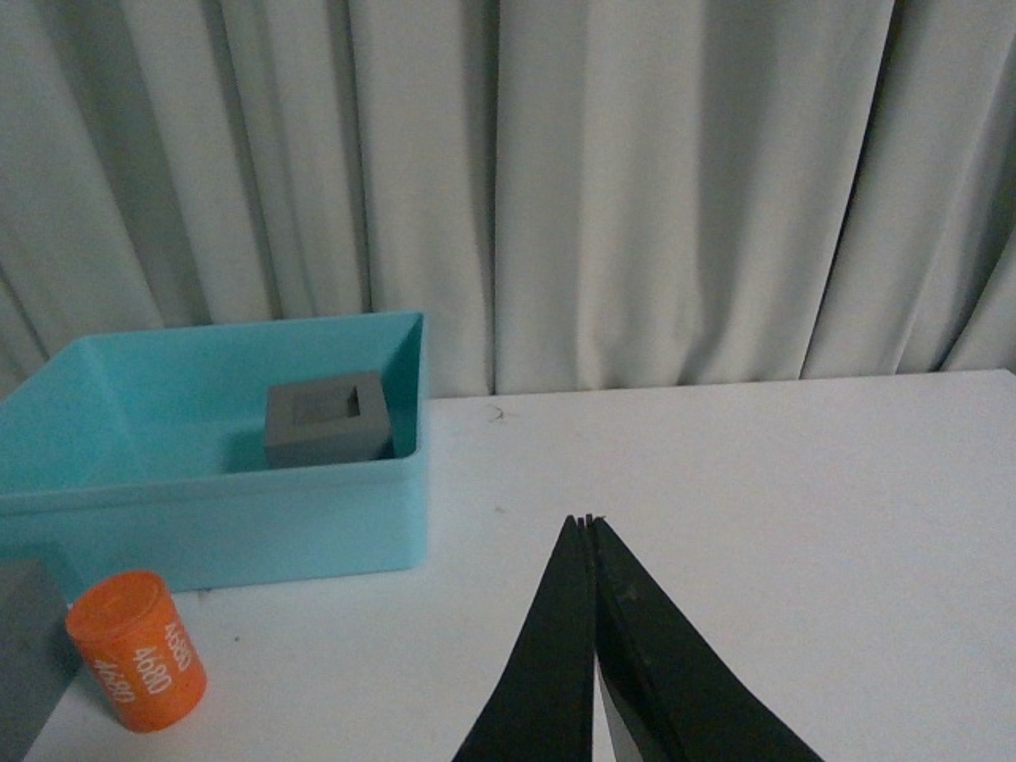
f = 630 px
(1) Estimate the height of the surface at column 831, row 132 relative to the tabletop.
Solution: 24.7 centimeters.
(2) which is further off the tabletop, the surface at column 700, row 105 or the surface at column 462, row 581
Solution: The surface at column 700, row 105.
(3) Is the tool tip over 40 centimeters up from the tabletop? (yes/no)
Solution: No.
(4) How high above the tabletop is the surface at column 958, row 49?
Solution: 30.4 centimeters.
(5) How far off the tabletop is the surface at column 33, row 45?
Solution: 32.5 centimeters.
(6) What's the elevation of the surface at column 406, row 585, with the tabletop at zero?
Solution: 0.0 centimeters.
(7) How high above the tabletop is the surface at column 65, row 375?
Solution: 8.7 centimeters.
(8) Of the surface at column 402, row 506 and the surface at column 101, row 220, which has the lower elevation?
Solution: The surface at column 402, row 506.
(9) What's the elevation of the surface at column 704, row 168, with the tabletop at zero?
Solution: 21.6 centimeters.
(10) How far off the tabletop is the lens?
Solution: 34.2 centimeters.
